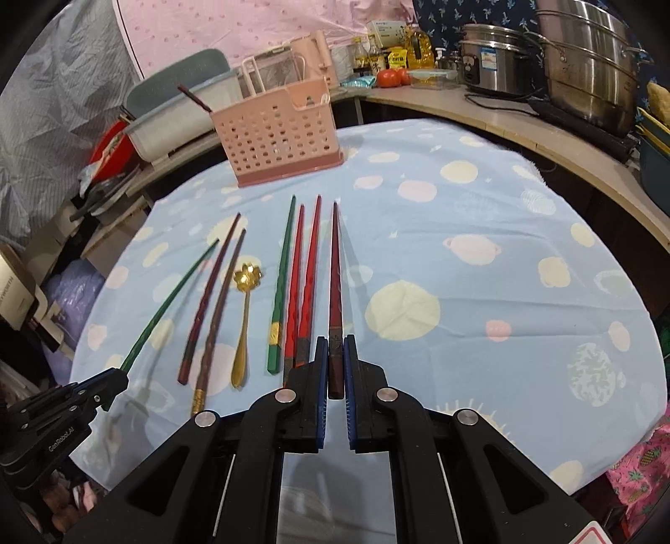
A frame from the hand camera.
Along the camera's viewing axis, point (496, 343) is 6 inches out.
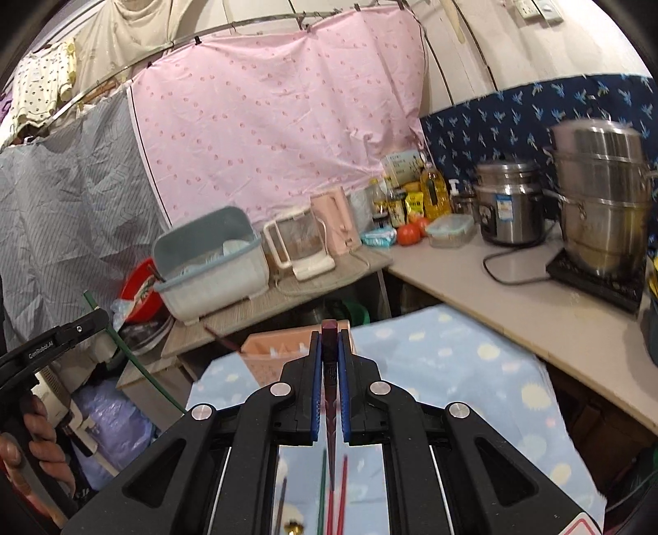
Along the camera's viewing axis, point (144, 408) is 29 inches out.
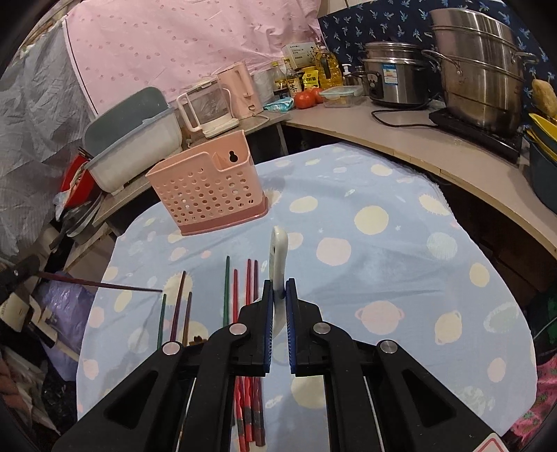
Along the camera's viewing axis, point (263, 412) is 6 inches out.
